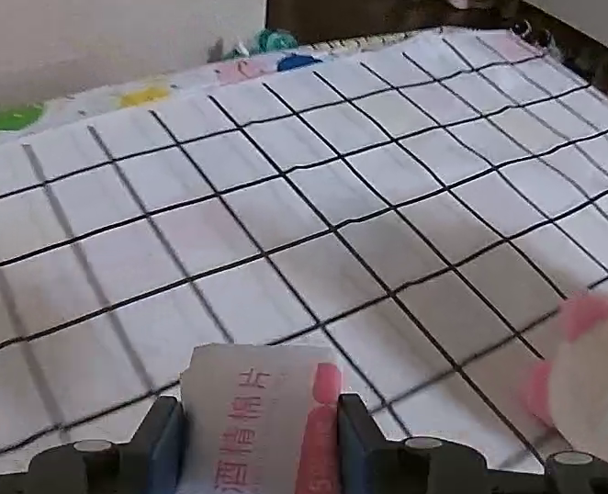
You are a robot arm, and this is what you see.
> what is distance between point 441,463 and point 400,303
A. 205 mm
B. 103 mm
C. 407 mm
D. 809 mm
A. 205 mm
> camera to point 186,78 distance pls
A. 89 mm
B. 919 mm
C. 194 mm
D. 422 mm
D. 422 mm
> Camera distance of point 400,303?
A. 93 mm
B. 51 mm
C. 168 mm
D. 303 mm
D. 303 mm
